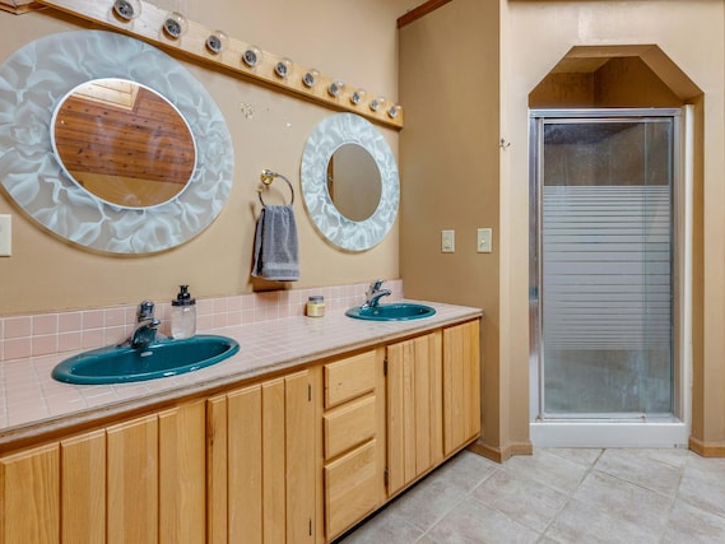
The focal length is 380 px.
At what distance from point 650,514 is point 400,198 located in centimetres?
189

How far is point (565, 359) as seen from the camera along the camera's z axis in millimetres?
2201

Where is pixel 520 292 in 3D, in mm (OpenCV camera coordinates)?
(839, 108, 2042)

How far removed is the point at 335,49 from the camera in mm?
1992

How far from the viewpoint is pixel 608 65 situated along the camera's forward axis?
326 cm

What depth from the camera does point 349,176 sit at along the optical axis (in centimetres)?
208

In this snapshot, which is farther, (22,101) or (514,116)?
(514,116)

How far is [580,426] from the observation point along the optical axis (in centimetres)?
211

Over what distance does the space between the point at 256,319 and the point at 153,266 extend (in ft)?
1.54

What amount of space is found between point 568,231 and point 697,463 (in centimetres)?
131

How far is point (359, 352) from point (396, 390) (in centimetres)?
27

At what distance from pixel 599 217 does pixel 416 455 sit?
1.64 meters

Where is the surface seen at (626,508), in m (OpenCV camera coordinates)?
(1.09, 0.98, 1.60)

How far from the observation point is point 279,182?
5.76ft

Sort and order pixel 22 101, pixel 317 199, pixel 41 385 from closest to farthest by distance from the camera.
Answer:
1. pixel 41 385
2. pixel 22 101
3. pixel 317 199

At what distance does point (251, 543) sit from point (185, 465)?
33cm

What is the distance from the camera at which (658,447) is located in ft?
6.87

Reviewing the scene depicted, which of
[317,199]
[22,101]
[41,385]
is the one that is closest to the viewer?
[41,385]

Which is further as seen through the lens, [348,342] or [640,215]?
[640,215]

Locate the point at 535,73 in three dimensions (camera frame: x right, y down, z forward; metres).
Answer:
(0.91, -1.04, 2.02)

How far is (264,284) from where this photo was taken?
5.61ft

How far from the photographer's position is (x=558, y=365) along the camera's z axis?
2.20 m

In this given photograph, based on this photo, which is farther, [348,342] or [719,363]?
[719,363]
